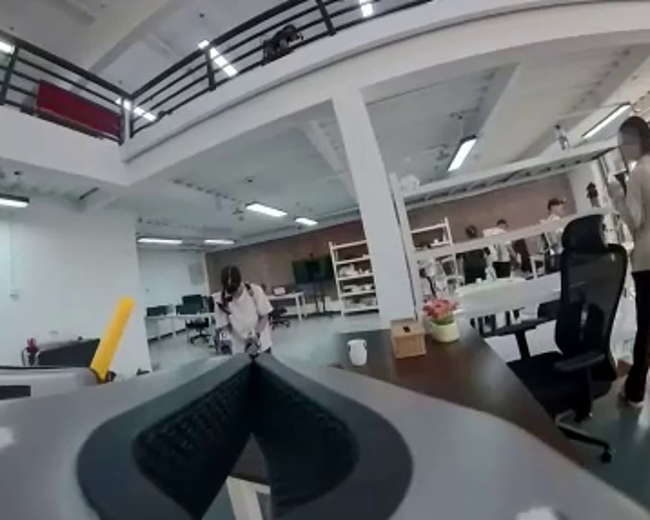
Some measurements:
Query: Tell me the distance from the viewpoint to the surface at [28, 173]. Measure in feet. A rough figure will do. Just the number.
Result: 5
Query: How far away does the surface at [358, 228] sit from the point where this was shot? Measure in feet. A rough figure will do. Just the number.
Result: 17
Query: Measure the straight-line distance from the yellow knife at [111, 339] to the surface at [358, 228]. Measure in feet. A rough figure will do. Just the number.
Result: 17
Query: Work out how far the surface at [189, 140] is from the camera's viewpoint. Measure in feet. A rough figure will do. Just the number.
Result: 7
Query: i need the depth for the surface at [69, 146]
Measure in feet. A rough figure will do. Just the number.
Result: 6
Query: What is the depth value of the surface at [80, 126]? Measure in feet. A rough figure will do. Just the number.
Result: 6
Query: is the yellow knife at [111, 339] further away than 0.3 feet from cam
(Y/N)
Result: Y
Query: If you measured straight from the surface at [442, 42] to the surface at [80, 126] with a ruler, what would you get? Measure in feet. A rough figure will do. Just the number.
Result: 11
